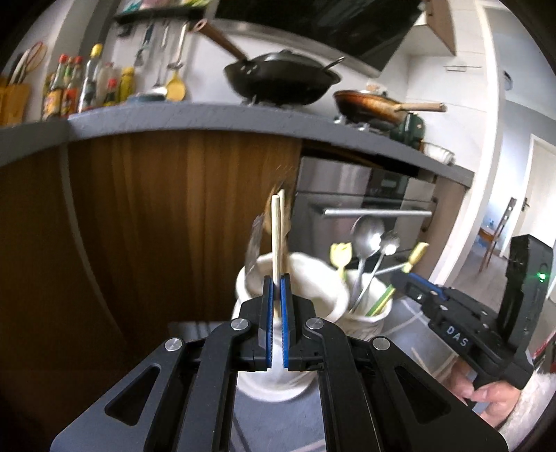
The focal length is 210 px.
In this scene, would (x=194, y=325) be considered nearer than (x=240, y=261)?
Yes

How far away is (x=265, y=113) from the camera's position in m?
0.320

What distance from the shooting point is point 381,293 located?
21.4 centimetres

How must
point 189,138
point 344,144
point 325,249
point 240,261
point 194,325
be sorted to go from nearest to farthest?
point 194,325 → point 189,138 → point 344,144 → point 240,261 → point 325,249

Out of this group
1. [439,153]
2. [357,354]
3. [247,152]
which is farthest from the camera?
[439,153]

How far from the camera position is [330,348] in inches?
2.55

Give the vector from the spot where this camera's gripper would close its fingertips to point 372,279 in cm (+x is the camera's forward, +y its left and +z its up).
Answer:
(10.1, -11.2, -2.4)

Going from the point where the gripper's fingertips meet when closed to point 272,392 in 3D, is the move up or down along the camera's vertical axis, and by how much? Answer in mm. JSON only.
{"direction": "down", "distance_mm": 140}

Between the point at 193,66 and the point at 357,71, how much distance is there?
84.4cm

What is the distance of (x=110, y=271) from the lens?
14.20 inches

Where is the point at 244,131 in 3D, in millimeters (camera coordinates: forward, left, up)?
(349, 59, 174)

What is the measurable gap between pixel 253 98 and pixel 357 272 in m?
0.539

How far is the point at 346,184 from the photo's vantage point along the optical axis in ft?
1.605

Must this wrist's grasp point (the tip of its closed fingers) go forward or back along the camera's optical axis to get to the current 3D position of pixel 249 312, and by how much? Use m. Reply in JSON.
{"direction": "back", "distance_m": 0.041}

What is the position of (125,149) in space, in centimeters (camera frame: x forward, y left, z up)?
(27.9, 26.0, 13.7)

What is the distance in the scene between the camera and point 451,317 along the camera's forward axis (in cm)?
10.7

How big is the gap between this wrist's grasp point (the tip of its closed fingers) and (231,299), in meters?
0.433

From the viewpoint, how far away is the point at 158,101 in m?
0.461

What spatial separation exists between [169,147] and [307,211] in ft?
1.050

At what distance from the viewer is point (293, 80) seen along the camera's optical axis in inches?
19.12

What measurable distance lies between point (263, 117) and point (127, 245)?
36.0 centimetres

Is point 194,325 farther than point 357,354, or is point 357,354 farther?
point 194,325

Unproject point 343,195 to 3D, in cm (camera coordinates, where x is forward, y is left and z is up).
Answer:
(50.0, -15.9, 8.2)

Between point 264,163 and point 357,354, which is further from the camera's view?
point 264,163

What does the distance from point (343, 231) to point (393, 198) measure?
0.205m

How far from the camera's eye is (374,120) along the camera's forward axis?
0.671 meters

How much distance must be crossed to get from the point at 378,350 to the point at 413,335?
1.096 feet
